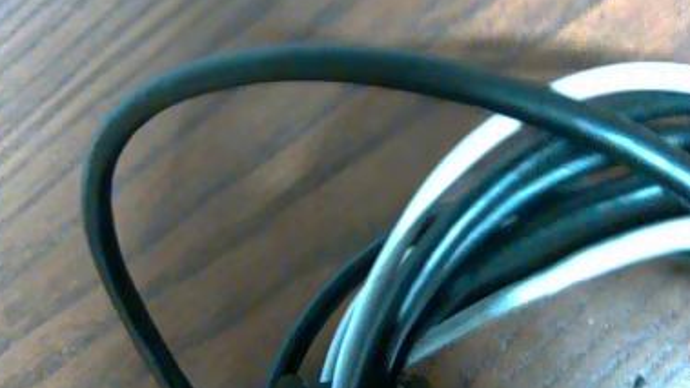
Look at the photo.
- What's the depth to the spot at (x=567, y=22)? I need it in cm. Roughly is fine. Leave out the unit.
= 12
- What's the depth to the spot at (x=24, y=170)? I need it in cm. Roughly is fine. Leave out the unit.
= 14
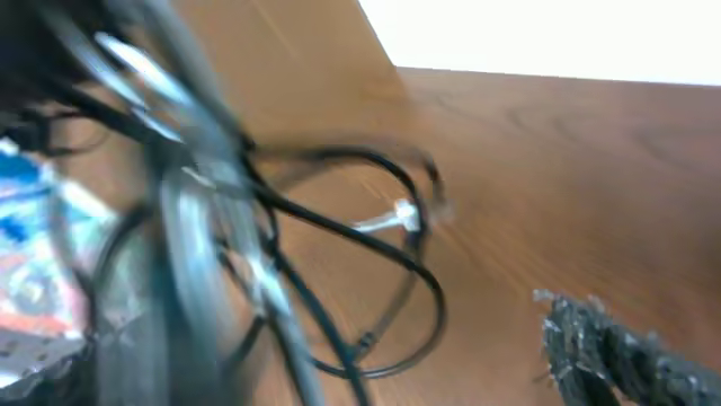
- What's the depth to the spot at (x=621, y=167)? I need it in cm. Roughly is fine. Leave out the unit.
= 42
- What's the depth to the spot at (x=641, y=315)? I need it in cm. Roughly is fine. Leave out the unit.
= 31
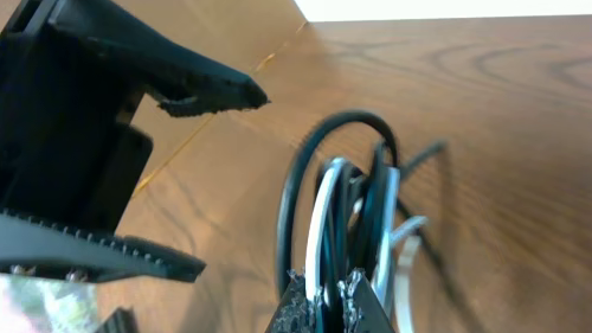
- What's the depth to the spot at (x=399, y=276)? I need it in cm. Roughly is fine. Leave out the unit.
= 40
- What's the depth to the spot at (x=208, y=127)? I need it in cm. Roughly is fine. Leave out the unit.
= 98
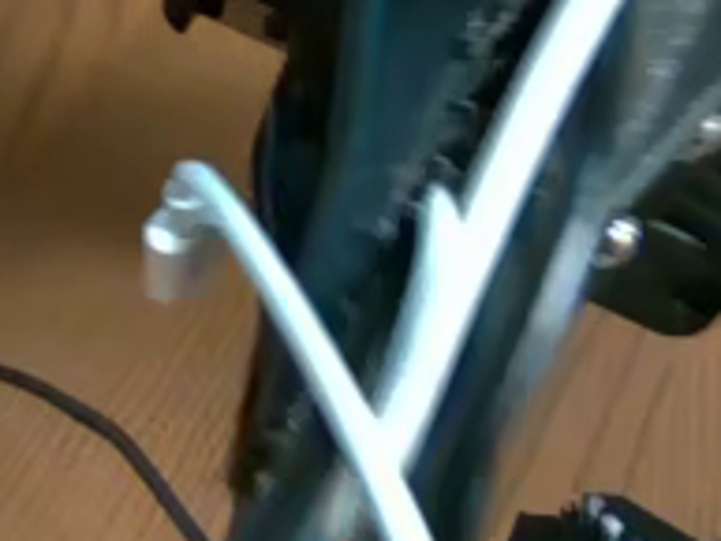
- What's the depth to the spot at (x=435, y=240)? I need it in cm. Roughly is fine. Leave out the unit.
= 11
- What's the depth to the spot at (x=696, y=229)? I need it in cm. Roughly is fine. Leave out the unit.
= 18
